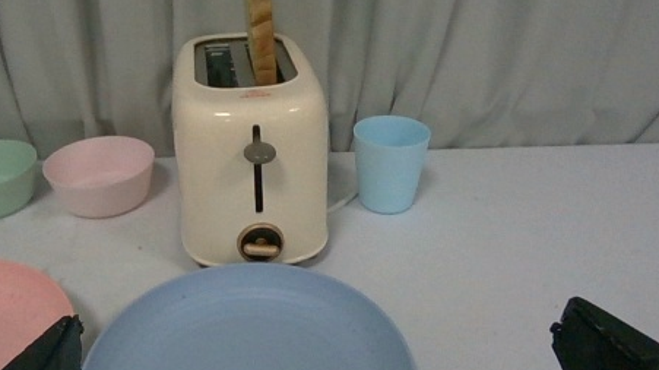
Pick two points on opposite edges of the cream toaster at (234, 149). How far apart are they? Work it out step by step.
Physical size ≈ 12.7 cm
Edges: (175, 151), (327, 146)
Apparent size = sqrt((327 - 175)^2 + (151 - 146)^2) = 152 px
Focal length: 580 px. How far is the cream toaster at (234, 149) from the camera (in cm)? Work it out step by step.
Depth = focal length * physical size / apparent size = 580 * 12.7 / 152 = 48.5 cm
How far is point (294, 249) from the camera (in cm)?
51.0
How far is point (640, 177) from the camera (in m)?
0.665
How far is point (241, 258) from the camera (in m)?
0.507
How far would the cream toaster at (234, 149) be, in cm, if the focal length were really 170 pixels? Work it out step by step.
Depth = focal length * physical size / apparent size = 170 * 12.7 / 152 = 14.2 cm
